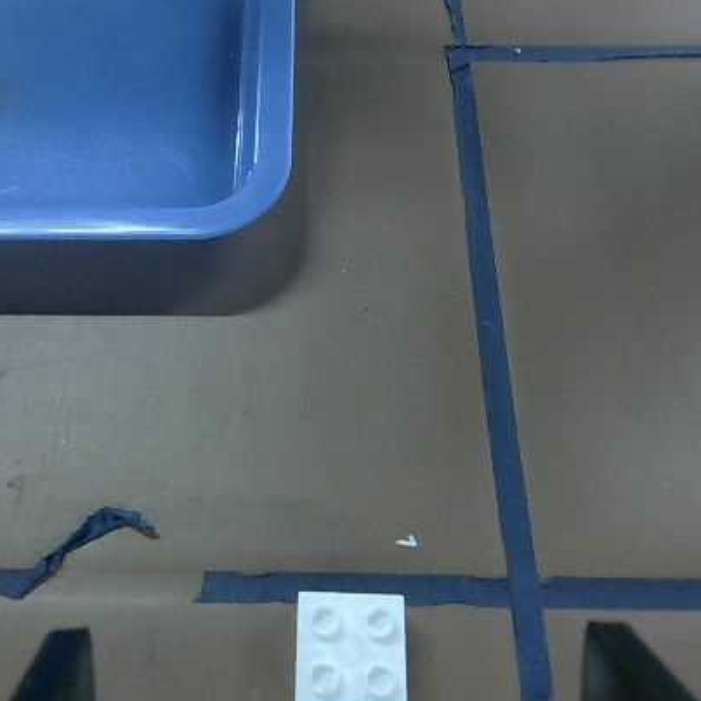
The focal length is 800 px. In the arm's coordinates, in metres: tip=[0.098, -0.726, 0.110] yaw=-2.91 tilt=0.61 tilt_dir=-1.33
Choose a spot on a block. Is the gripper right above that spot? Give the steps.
Block: at (349, 668)
Spot straight below the gripper: (323, 697)
Gap right in the image ~ 0.007 m
Gap up in the image ~ 0.008 m
Image right, in the arm's axes = (cos(yaw), sin(yaw)) = (cos(-2.91), sin(-2.91)) = (-0.973, -0.230)
Image up, in the arm's axes = (-sin(yaw), cos(yaw)) = (0.230, -0.973)
Move = gap right * image right + gap up * image up = 0.007 * (-0.973, -0.230) + 0.008 * (0.230, -0.973) = (-0.005, -0.009) m
Target = tip + move = (0.098, -0.726) + (-0.005, -0.009) = (0.093, -0.735) m
Length of the move = sqrt((-0.005)**2 + (-0.009)**2) = 0.010 m
Lined up (within 0.02 m)? 0.010 < 0.02, so yes
